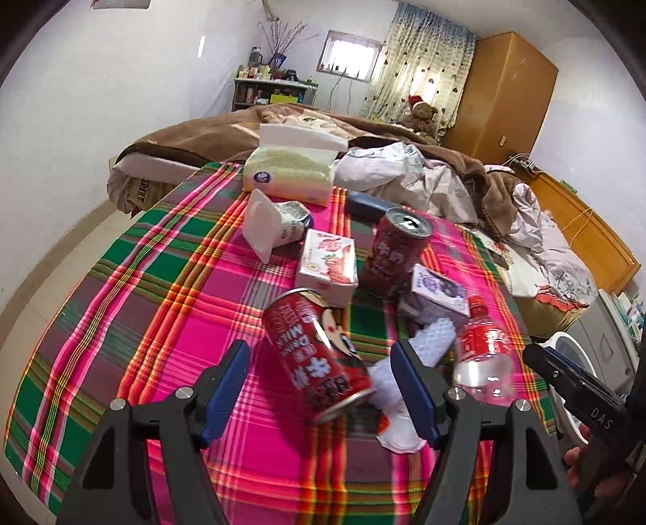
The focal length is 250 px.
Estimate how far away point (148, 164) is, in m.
0.450
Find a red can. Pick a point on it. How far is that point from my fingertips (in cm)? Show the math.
Where the fingertips would meet: pixel (318, 344), depth ≈ 13.1 cm
Red can: pixel (319, 358), depth ≈ 13.9 cm
Forward = object depth − fingertip depth = 13.9 − 13.1 = 0.8 cm
Right of the fingertips ≈ 0.0 cm
Down from the fingertips ≈ 1.1 cm
Distance = √(forward² + right² + down²) = √(0.8² + 0.0² + 1.1²) = 1.4 cm
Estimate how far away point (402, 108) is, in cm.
194.7
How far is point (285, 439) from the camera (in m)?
0.138
